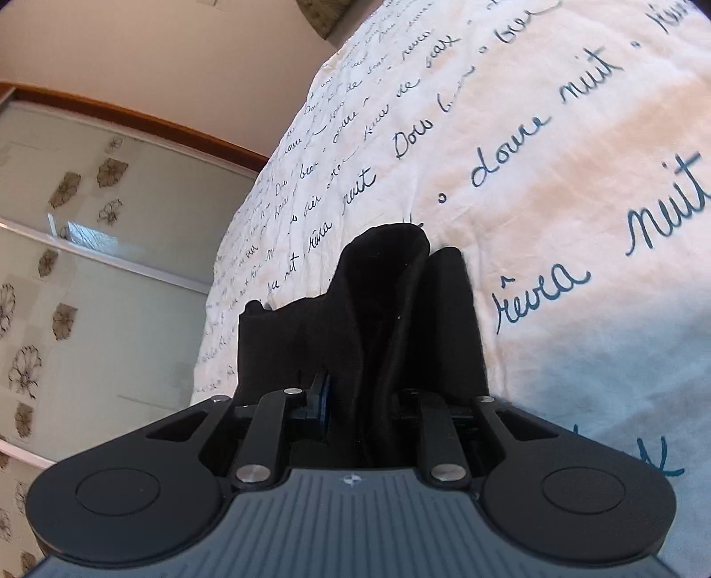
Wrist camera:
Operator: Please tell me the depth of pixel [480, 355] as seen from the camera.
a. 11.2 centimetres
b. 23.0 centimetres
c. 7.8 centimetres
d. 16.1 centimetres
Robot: a.
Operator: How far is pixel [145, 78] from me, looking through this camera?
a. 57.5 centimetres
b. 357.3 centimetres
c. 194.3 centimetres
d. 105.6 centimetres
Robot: d.
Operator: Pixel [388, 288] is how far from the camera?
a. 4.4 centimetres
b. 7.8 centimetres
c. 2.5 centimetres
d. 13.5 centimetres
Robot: d.
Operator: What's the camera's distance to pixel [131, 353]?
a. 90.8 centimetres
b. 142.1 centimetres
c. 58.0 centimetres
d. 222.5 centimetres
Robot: a.
